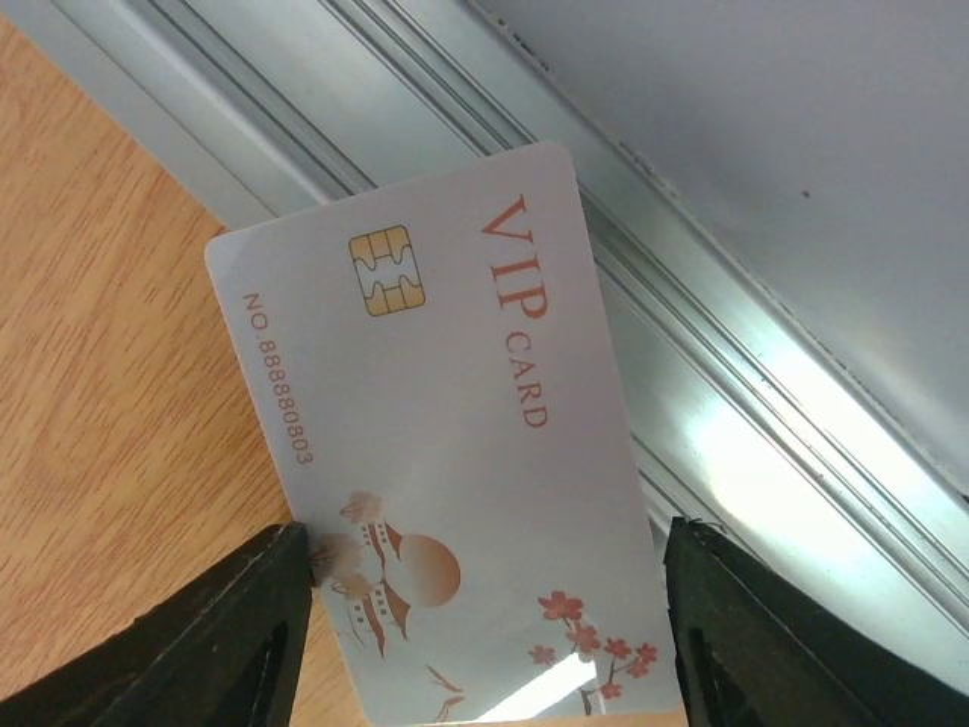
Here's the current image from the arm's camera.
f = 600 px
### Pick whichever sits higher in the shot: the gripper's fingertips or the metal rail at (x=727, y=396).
The metal rail at (x=727, y=396).

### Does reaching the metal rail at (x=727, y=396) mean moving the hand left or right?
Right.

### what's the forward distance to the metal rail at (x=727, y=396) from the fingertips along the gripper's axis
1.5 inches.

